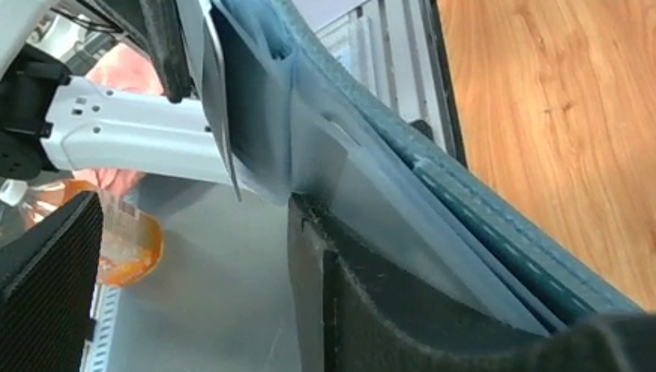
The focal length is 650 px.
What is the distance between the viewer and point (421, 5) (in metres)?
0.70

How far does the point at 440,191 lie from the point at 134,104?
16.17 inches

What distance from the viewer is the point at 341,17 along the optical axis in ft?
2.56

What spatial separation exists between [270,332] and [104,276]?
0.27 m

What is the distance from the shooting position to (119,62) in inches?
28.87

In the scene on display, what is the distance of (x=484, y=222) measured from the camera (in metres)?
0.10

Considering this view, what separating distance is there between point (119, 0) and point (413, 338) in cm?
14.2

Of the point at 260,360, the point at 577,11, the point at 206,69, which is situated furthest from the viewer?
the point at 260,360

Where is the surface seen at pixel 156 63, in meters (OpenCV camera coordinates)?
(-0.038, -0.027, 0.139)

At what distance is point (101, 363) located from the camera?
769mm

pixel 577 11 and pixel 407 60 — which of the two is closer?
pixel 577 11

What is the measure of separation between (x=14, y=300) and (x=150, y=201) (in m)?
0.81

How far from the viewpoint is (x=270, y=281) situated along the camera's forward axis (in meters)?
0.65

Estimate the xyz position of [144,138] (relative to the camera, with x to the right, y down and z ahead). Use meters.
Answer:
(-0.135, -0.034, 0.460)

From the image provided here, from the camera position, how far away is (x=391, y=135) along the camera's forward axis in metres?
0.10

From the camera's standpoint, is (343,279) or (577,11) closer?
(343,279)

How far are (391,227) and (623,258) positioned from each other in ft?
1.29

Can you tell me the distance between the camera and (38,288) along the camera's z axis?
9.1cm

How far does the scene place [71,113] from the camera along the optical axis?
46.4 centimetres

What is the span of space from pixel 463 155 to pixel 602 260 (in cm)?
14.8

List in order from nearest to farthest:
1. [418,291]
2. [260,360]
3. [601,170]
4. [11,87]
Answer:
[418,291] < [11,87] < [601,170] < [260,360]

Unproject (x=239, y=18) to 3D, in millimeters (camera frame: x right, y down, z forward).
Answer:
(-14, -26, 99)
